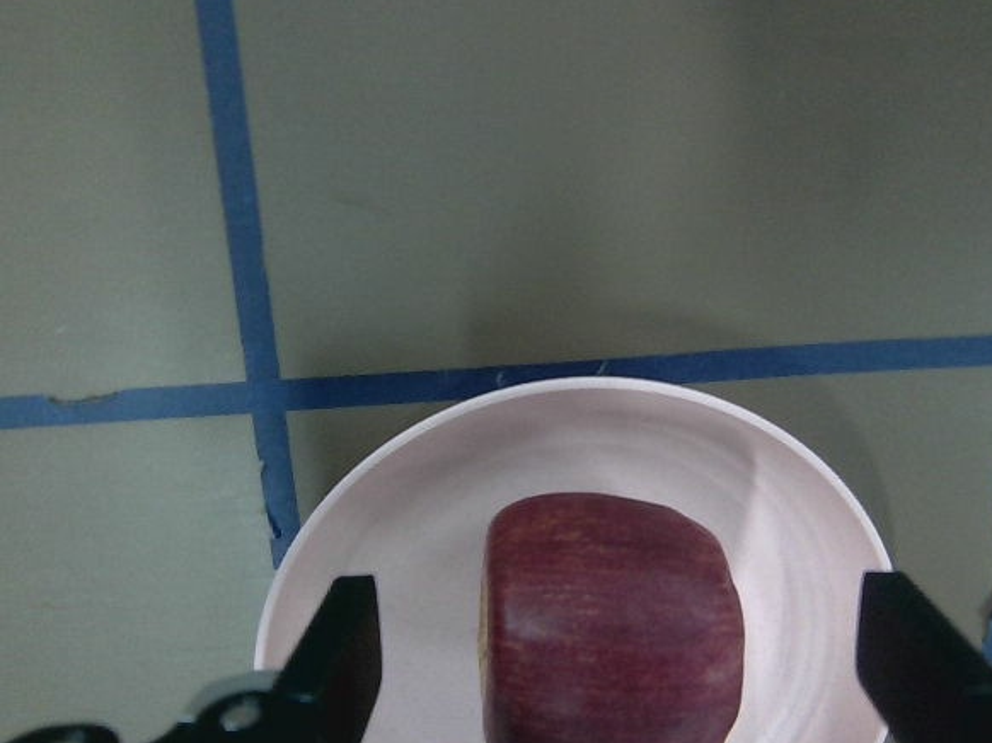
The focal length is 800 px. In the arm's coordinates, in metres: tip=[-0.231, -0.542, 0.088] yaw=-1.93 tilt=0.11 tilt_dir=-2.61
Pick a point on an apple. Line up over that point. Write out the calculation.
Apple: at (614, 643)
Going straight down, the gripper lands at: (589, 492)
Gap right in the image ≈ 0.002 m
Gap up in the image ≈ -0.023 m
Image right, in the arm's axes = (cos(yaw), sin(yaw)) = (cos(-1.93), sin(-1.93)) = (-0.352, -0.936)
Image up, in the arm's axes = (-sin(yaw), cos(yaw)) = (0.936, -0.352)
Move = gap right × image right + gap up × image up = 0.002 × (-0.352, -0.936) + (-0.023) × (0.936, -0.352) = (-0.022, 0.006) m
Target = tip + move = (-0.231, -0.542) + (-0.022, 0.006) = (-0.253, -0.536) m
Length of the move = √((-0.022)² + 0.006²) = 0.023 m
Lined up to begin with (within 0.02 m)? 0.023 ≥ 0.02, so no
